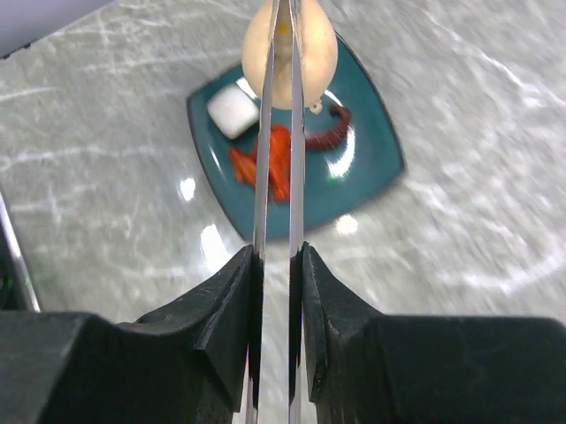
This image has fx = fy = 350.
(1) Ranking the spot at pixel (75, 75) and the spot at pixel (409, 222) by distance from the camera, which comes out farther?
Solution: Of the spot at pixel (75, 75) and the spot at pixel (409, 222), the camera is farther from the spot at pixel (75, 75).
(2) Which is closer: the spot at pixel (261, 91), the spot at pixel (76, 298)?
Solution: Looking at the spot at pixel (261, 91) and the spot at pixel (76, 298), what sits nearer the lens is the spot at pixel (261, 91).
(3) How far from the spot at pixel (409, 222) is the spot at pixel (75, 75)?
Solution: Taking depth into account, the spot at pixel (75, 75) and the spot at pixel (409, 222) are 0.406 metres apart.
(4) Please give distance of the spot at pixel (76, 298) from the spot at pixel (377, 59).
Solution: Measured in 3D, the distance from the spot at pixel (76, 298) to the spot at pixel (377, 59) is 0.407 metres.
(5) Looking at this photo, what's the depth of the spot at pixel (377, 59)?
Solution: The camera is separated from the spot at pixel (377, 59) by 0.363 metres.
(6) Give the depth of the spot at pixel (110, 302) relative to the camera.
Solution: The range from the camera to the spot at pixel (110, 302) is 0.363 metres.
